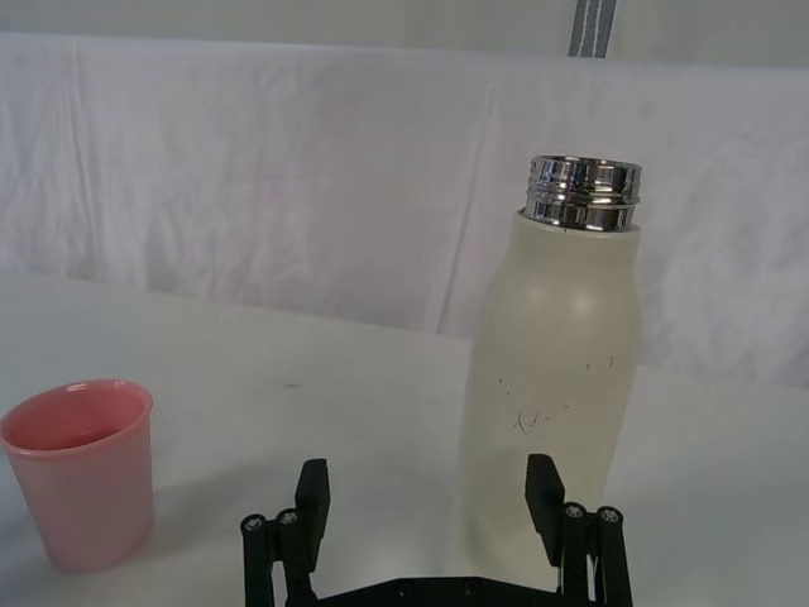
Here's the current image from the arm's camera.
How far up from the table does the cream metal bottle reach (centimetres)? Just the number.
22.0
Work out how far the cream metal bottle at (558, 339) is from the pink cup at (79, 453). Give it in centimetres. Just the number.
22.4
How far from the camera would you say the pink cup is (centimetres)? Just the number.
23.2
